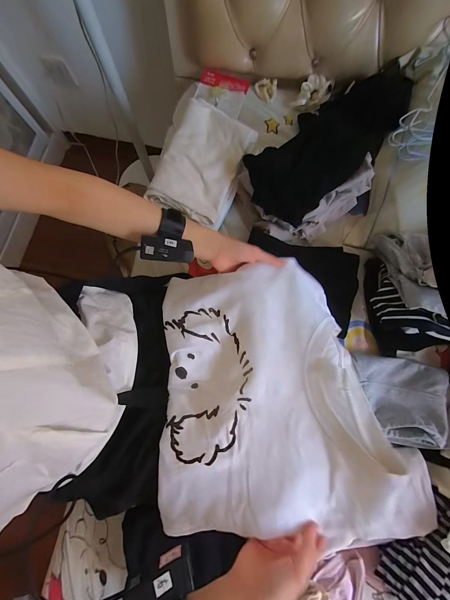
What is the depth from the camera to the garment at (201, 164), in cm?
50.7
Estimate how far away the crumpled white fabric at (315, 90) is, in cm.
59.9
